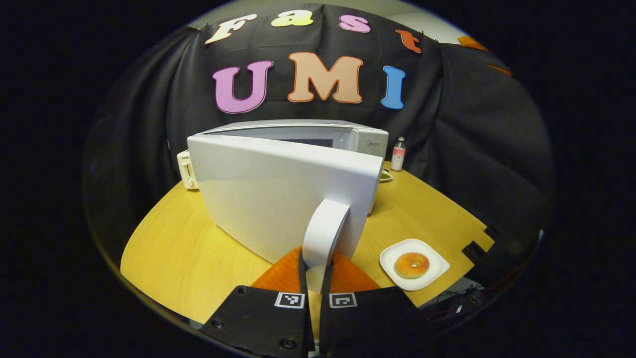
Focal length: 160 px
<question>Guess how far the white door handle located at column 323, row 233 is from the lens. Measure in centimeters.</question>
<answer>It's about 10.4cm away.</answer>
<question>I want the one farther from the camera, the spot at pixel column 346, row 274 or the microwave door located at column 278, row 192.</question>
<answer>That would be the microwave door located at column 278, row 192.</answer>
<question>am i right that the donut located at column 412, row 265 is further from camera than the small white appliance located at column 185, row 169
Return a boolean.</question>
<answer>False</answer>
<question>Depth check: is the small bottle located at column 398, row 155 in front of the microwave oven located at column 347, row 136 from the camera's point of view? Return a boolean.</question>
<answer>False</answer>
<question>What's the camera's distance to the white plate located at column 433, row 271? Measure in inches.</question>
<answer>I'd estimate 7.9in.</answer>
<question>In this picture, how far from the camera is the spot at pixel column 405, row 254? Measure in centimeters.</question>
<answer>Looks like 25.1cm.</answer>
